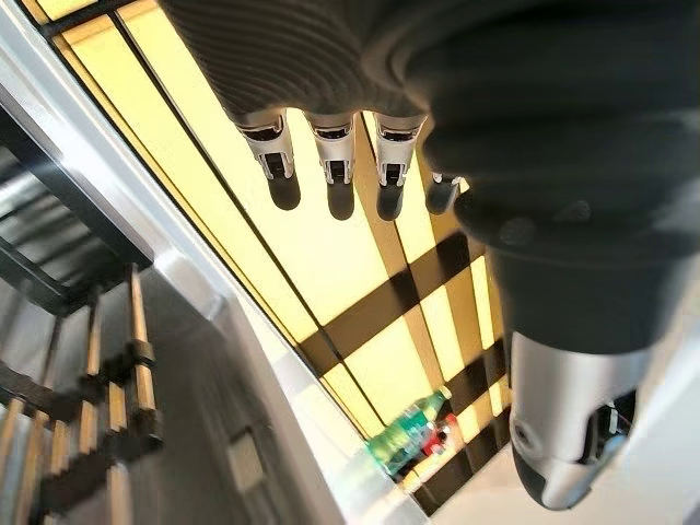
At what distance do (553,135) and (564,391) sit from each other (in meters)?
0.05

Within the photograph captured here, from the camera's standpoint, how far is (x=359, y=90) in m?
0.06

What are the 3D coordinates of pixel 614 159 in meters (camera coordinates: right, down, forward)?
(0.033, -0.016, 0.043)

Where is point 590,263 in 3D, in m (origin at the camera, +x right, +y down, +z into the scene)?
(0.035, -0.003, 0.050)

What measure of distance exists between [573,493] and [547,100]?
8.6cm

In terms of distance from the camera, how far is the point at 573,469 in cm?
7.3

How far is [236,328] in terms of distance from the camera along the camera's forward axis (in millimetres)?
352

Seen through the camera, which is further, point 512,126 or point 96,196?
point 96,196

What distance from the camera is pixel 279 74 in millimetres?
61

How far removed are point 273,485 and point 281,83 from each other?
0.24 m

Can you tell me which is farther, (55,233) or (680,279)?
(55,233)

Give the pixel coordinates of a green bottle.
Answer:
[410, 435]

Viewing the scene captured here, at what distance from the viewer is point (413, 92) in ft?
0.17

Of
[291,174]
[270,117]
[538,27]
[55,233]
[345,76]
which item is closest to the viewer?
[538,27]

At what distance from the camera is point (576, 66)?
0.04 meters

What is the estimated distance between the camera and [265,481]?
0.753ft

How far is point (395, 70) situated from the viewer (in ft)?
0.17

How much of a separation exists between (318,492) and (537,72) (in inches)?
9.60
